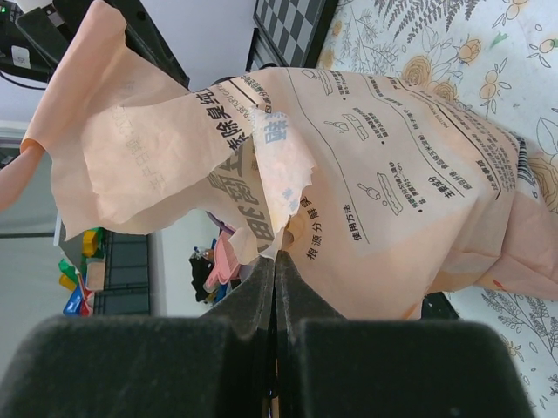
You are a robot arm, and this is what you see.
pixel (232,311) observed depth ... 8 centimetres.
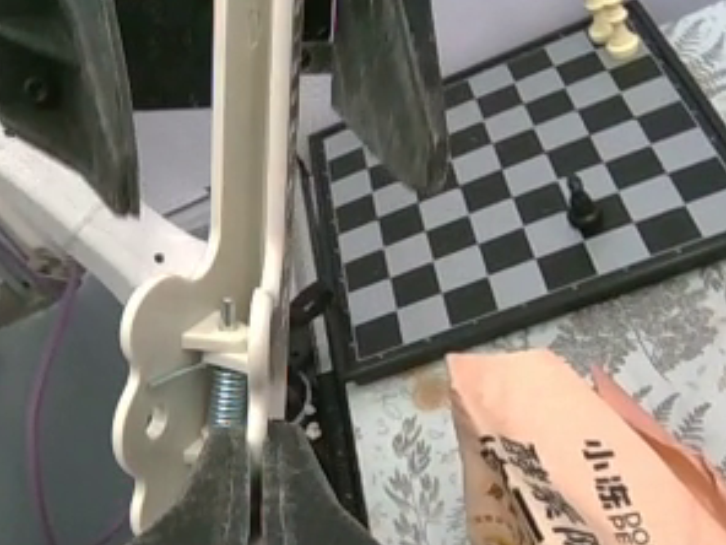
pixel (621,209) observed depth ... 71 centimetres.
